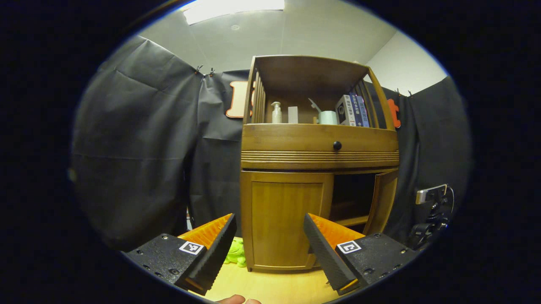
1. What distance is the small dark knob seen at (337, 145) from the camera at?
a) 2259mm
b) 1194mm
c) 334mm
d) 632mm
c
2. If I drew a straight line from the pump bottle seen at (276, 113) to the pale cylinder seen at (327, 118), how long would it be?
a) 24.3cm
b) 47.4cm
a
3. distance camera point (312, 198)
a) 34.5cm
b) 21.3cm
a
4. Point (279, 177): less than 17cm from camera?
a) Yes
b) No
b
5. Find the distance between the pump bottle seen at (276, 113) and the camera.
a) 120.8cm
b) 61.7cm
b
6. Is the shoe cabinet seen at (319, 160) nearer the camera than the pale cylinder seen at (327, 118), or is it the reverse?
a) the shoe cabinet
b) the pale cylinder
a
